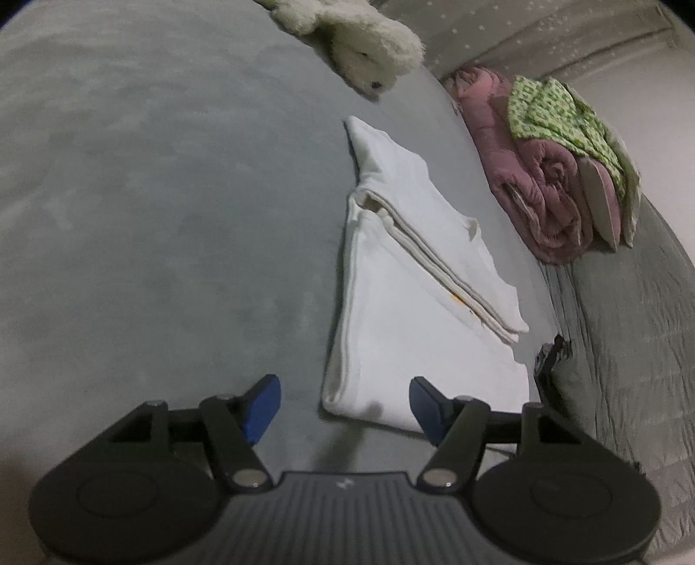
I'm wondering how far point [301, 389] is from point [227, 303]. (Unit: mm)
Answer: 53 mm
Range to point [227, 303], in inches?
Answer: 5.4 in
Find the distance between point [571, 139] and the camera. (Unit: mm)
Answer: 692 mm
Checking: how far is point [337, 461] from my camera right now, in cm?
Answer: 15.1 cm
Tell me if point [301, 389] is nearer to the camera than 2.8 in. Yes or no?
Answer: no
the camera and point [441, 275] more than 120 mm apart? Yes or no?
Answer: yes
